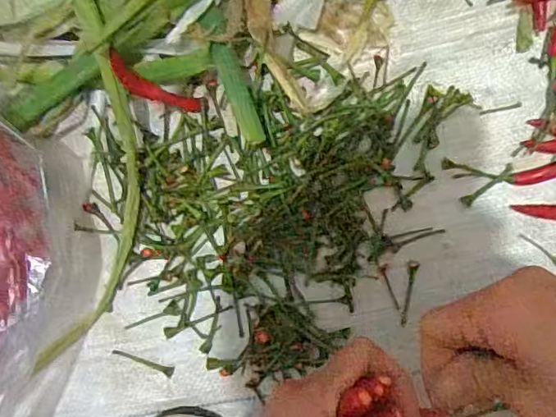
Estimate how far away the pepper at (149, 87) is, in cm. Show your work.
Endpoints: (108, 55), (201, 110)
True span ≈ 6.9 cm
Apparent span = √((201 - 108)² + (110 - 55)²) = 108 px
Focal length ≈ 560 px
Distance from the camera = focal length · true span / apparent span = 560 · 6.9 / 108 = 35.8 cm
